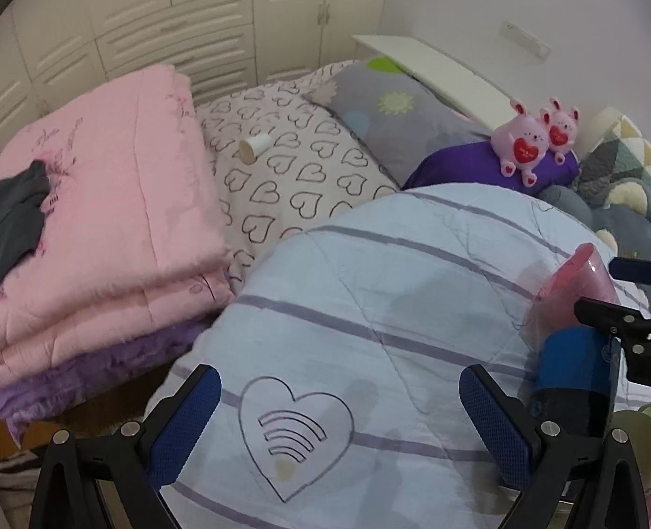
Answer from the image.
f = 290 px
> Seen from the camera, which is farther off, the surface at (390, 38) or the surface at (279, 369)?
surface at (390, 38)
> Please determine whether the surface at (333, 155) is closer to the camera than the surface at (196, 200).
nope
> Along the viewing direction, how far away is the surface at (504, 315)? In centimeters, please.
17.4
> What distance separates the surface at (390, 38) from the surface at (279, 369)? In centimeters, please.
160.2
